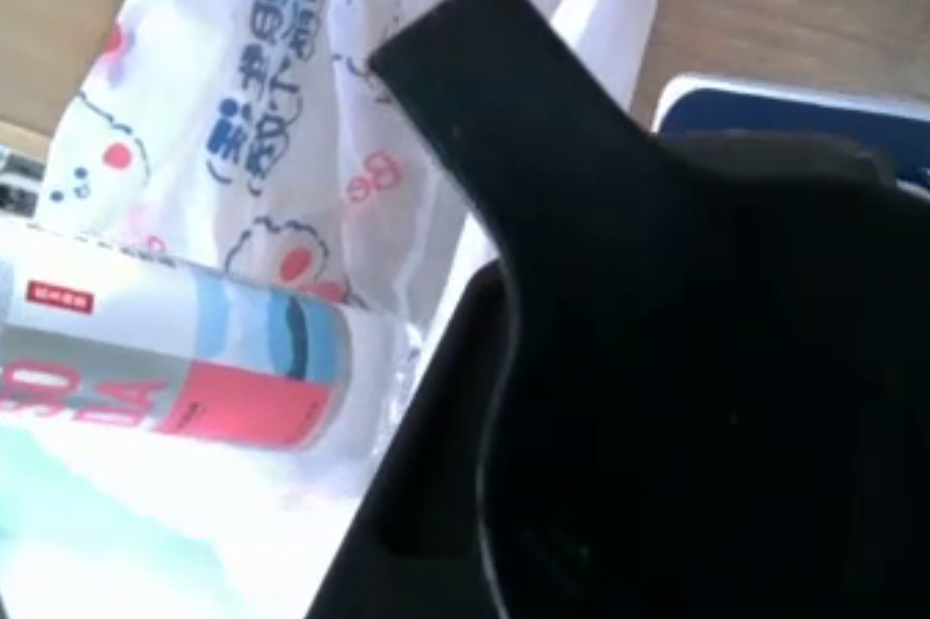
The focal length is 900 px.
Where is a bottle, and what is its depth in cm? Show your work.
Position in the image: (26, 320)
Edges: (38, 417), (87, 239)
Size in pixels = √((87 - 38)² + (417 - 239)²) = 185 px
True size ≈ 5.1 cm
Depth = focal length · true size / size in pixels = 900 · 5.1 / 185 = 24.8 cm
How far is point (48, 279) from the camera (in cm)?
23.9
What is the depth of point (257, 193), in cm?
43.2
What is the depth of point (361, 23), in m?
0.39
